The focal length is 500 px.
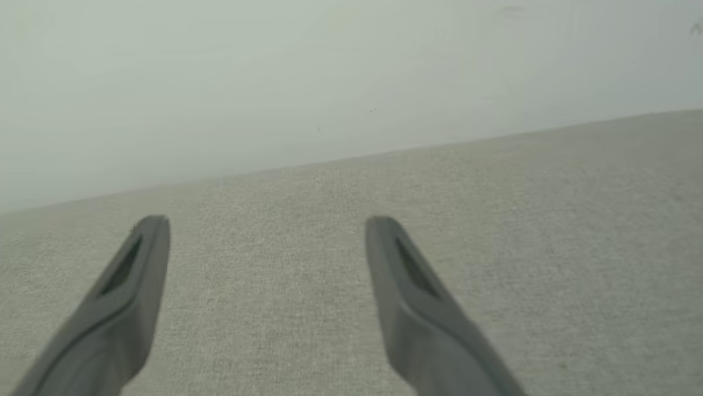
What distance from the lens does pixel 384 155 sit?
19.39 inches

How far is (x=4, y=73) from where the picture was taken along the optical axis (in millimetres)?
594

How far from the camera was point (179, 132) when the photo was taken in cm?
64.2

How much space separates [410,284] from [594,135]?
420 mm

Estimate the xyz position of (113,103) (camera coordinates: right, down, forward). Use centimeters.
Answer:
(-31.7, -12.8, 61.8)

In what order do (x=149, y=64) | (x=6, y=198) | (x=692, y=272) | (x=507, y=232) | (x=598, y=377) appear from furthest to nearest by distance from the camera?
1. (x=6, y=198)
2. (x=149, y=64)
3. (x=507, y=232)
4. (x=692, y=272)
5. (x=598, y=377)

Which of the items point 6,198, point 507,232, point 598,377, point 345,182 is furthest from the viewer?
point 6,198

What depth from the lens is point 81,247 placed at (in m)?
0.410

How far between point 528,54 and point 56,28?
22.24 inches

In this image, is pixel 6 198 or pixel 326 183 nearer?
pixel 326 183

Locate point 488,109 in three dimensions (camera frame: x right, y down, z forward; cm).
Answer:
(16.1, -10.7, 63.2)

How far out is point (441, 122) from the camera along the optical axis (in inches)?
25.19

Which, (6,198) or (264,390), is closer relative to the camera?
(264,390)

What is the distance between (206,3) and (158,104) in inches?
5.78

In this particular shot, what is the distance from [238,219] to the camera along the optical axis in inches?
16.09

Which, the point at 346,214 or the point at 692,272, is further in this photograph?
the point at 346,214

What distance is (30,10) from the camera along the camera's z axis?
21.73 inches

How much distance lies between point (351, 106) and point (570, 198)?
316 millimetres

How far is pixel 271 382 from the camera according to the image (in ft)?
0.868

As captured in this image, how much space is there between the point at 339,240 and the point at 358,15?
12.39 inches

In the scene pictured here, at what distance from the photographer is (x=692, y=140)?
0.427 meters

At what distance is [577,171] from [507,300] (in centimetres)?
15.6

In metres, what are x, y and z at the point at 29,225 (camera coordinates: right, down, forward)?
(-0.339, 0.029, 0.473)
